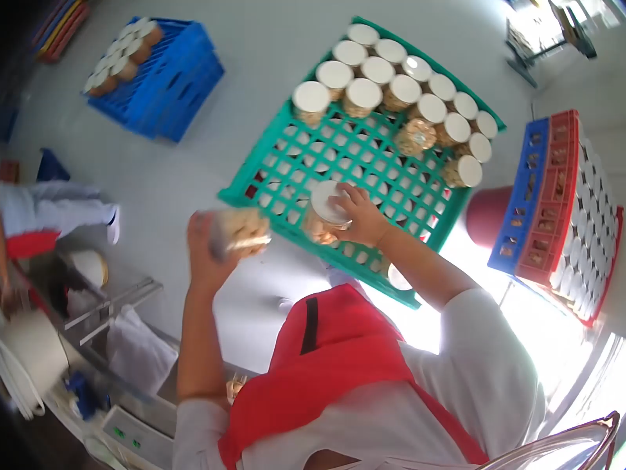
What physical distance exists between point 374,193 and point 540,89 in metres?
2.227

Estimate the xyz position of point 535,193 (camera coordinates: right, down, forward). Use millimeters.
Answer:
(727, -142, 526)

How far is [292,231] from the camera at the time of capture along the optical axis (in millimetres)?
720

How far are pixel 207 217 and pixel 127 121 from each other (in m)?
0.791

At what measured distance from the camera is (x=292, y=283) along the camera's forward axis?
113.1cm

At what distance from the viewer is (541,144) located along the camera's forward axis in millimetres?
534

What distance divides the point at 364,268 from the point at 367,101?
1.677 feet

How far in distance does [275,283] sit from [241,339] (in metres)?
0.465

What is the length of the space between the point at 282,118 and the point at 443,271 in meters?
0.601

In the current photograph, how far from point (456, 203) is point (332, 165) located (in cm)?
43.6

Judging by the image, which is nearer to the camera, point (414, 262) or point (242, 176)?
point (414, 262)

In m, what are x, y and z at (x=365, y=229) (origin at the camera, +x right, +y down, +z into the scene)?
(0.097, -0.009, 0.440)

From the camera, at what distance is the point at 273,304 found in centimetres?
119.2

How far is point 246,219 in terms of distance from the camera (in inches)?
16.39

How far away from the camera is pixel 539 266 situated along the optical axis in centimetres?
43.5

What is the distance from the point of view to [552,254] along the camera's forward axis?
0.403 meters

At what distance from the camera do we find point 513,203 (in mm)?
618

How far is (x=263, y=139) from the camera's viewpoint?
0.658 m

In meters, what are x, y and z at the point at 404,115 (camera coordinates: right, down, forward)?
(0.297, -0.403, 0.689)
